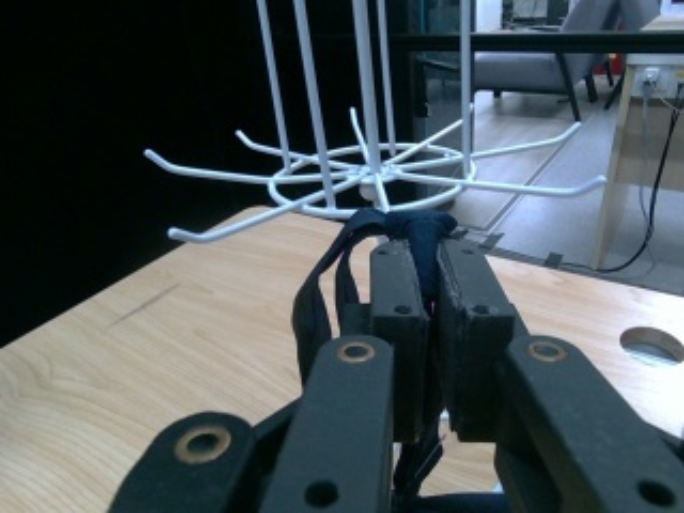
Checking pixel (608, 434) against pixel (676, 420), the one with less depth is pixel (608, 434).
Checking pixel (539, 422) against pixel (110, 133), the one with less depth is pixel (539, 422).
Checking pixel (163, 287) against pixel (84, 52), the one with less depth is pixel (163, 287).
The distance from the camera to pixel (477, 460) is 30.6 centimetres.
